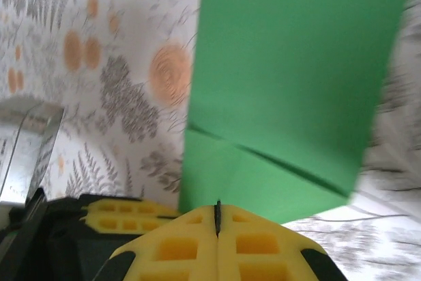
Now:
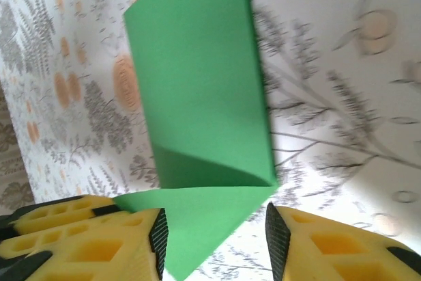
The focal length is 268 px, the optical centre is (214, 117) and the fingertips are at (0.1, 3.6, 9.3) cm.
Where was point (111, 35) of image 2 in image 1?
[166, 16]
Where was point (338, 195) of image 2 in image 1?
[410, 273]
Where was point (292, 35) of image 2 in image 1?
[417, 101]
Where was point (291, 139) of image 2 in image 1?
[371, 202]
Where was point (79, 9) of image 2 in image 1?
out of view
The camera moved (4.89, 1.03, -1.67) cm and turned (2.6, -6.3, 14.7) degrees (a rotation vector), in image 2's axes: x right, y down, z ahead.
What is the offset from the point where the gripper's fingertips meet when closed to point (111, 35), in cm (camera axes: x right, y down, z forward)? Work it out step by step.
In image 1: (166, 16)
Lens distortion: small
Without the rotation = (166, 16) rotated by (-2.6, 6.3, -14.7) degrees = (174, 42)
Parallax in x = 174 − 111 = 63 px
Pixels from centre = 174 − 214 = -40 px
Depth = (focal length × move right − pixels from centre × move ahead) ÷ parallax = (268 × 4.89 − (-40) × (-1.67)) ÷ 63 = (1310.52 − 66.8) ÷ 63 = 1243.72 ÷ 63 = 19.7 cm
Right of the camera = (x − centre x) × depth ÷ focal length = (111 − 214) × 19.7 ÷ 268 = -7.6 cm
Down from the camera = (y − centre y) × depth ÷ focal length = (35 − 117) × 19.7 ÷ 268 = -6.0 cm
From the fingertips = (right, down, depth) − fingertips = (-7.6, -6.0, 19.7) − (0.1, 3.6, 9.3) = (-7.7, -9.6, 10.4) cm
If I closed now, would that point be between the fingertips? no
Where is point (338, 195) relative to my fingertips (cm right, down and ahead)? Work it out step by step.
In image 1: (410, 273)
Lens distortion: small
Without the rotation = (410, 273) rotated by (-2.6, 6.3, -14.7) degrees = (506, 240)
Parallax in x = 506 − 338 = 168 px
Pixels from centre = 506 − 214 = 292 px
Depth = (focal length × move right − pixels from centre × move ahead) ÷ parallax = (268 × 4.89 − 292 × (-1.67)) ÷ 168 = (1310.52 − (-487.64)) ÷ 168 = 1798.16 ÷ 168 = 10.7 cm
Right of the camera = (x − centre x) × depth ÷ focal length = (338 − 214) × 10.7 ÷ 268 = 5.0 cm
Down from the camera = (y − centre y) × depth ÷ focal length = (195 − 117) × 10.7 ÷ 268 = 3.1 cm
From the fingertips = (right, down, depth) − fingertips = (5.0, 3.1, 10.7) − (0.1, 3.6, 9.3) = (4.9, -0.5, 1.4) cm
If I closed now, would that point be between the fingertips? maybe
